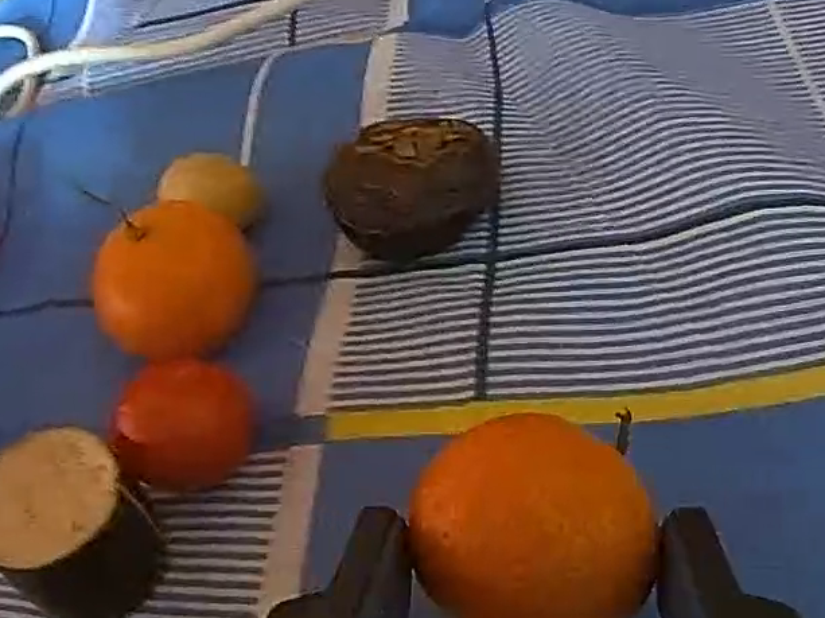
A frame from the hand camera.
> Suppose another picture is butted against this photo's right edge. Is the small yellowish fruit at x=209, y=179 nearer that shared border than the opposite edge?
no
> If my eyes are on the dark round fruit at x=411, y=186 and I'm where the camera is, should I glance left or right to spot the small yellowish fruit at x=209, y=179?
left
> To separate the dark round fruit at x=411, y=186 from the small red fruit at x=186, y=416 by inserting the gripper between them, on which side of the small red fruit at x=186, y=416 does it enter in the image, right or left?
right
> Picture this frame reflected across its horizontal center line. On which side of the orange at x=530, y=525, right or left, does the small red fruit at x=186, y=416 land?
left
